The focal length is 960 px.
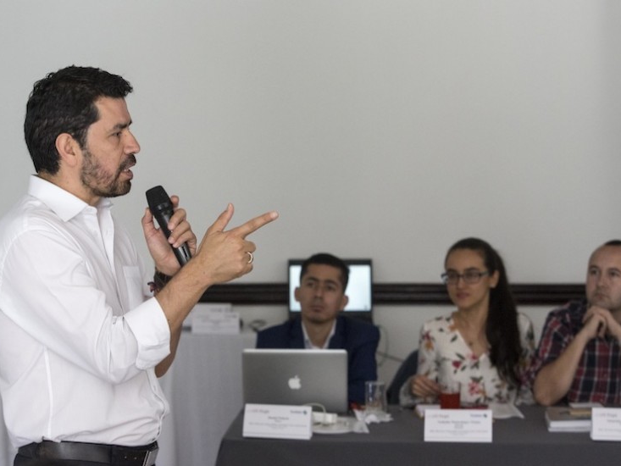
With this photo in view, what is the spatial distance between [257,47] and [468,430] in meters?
2.86

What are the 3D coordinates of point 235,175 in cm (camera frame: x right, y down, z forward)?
(-41, -31, 521)

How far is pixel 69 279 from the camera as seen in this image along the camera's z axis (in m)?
1.77

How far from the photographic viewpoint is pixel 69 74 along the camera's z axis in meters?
1.97

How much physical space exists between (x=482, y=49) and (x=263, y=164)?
4.30ft

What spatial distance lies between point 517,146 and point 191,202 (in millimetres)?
1769

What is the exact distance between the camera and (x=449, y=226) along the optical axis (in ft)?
16.8

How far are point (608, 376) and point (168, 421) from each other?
195 cm

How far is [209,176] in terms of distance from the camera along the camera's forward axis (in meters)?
5.22

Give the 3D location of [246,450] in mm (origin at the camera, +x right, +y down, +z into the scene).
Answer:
(-197, 666, 2958)

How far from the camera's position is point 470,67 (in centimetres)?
508

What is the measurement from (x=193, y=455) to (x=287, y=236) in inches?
49.2

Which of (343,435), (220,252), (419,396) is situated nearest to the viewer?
(220,252)

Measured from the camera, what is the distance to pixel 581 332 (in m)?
3.57

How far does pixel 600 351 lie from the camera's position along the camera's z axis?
12.0 ft

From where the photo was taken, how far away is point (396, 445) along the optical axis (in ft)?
9.50

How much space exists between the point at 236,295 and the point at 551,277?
1.68 metres

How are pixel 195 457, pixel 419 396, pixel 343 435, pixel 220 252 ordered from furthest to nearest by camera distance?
pixel 195 457 → pixel 419 396 → pixel 343 435 → pixel 220 252

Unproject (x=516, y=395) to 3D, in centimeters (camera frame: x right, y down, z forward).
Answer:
(80, 63, 376)

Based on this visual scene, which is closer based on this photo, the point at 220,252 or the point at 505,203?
the point at 220,252

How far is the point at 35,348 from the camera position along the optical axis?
1.84 m

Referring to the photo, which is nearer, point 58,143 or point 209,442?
point 58,143

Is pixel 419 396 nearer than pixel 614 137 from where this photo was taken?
Yes
